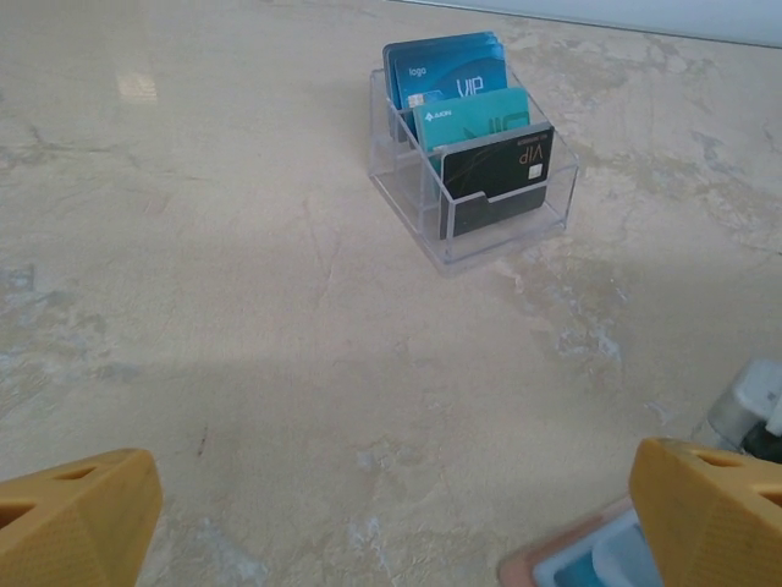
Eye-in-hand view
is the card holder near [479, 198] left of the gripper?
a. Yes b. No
b.

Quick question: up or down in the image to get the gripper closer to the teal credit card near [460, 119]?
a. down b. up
b.

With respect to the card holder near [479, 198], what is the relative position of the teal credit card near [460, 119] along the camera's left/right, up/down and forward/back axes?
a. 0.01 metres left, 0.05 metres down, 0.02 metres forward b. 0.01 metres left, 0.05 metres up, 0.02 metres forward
b.

